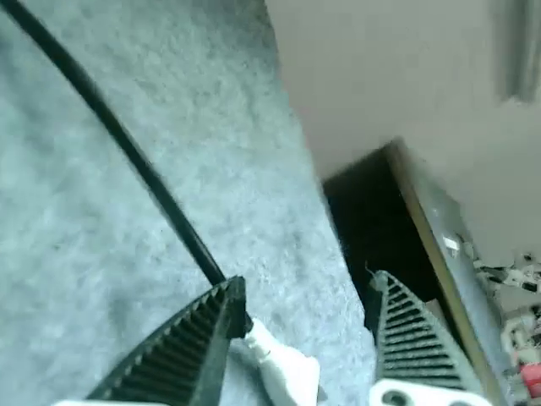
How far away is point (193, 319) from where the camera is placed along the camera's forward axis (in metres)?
0.101

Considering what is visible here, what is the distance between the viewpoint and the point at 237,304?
0.117m

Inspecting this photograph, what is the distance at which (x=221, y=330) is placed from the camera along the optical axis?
0.345 feet

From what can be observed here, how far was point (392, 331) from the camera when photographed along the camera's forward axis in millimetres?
96

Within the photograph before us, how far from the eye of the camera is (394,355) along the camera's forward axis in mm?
88

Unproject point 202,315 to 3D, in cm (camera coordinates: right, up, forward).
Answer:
(-2.2, -3.0, 10.4)

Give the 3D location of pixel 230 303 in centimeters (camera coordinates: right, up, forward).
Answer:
(-1.5, -3.0, 11.4)

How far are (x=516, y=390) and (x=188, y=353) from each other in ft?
3.601

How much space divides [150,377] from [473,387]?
0.220 ft

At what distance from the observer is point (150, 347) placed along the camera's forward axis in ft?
0.288

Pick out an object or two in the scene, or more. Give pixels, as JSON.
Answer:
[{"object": "plug cord", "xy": [127, 148]}, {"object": "white plug", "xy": [283, 369]}]

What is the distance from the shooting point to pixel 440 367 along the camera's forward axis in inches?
3.29

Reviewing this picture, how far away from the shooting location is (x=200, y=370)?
0.288ft

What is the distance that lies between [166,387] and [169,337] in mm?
13
